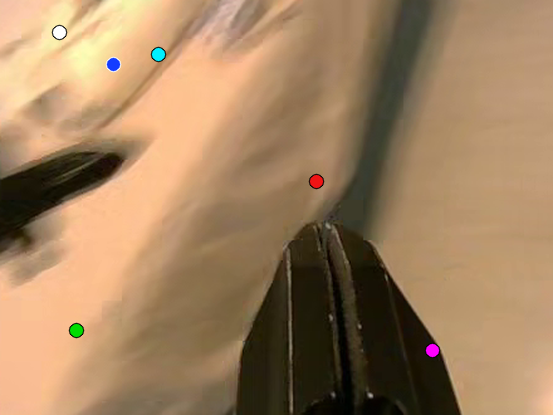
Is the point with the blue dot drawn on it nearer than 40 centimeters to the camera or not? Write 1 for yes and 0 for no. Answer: 0
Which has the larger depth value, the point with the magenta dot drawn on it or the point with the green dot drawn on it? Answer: the point with the green dot drawn on it
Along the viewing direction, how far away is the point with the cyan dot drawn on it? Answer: 86.2 centimeters
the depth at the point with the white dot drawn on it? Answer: 88.0 centimeters
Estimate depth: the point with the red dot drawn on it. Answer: 78.4 centimeters
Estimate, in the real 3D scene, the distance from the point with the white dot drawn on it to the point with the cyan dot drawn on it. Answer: 18.7 centimeters
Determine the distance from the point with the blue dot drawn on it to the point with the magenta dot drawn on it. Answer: 83.8 centimeters
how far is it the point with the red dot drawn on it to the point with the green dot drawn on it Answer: 39.9 centimeters
